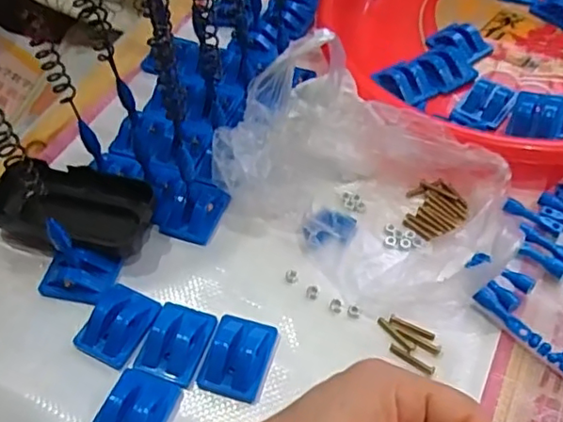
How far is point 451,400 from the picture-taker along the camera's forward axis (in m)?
0.248

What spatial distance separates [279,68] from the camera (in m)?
0.363

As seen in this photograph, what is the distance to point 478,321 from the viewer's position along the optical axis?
33.7 centimetres

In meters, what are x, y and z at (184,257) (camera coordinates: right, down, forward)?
(-0.062, 0.030, 0.378)

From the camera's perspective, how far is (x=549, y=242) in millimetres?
355

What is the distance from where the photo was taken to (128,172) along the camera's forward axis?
0.414 m

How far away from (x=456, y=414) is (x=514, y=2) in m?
0.406

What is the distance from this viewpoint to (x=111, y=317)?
336 mm

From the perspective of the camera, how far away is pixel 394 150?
384mm

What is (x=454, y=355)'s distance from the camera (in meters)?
0.325

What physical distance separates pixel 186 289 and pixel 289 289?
63mm

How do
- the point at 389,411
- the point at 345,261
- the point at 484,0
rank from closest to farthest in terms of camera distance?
the point at 389,411 < the point at 345,261 < the point at 484,0

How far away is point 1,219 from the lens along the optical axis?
392 mm

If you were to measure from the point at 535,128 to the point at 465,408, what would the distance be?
9.34 inches

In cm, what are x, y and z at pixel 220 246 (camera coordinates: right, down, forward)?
(-3.9, 2.3, 38.3)

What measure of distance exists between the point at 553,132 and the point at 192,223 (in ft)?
0.830

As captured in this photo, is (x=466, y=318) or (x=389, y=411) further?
(x=466, y=318)

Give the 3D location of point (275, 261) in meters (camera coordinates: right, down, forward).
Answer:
(-0.004, 0.032, 0.370)

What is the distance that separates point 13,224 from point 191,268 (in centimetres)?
12.8

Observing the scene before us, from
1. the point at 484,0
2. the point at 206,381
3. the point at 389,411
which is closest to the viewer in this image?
the point at 389,411

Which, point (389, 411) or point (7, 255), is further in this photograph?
point (7, 255)

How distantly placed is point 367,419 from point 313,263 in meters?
0.145
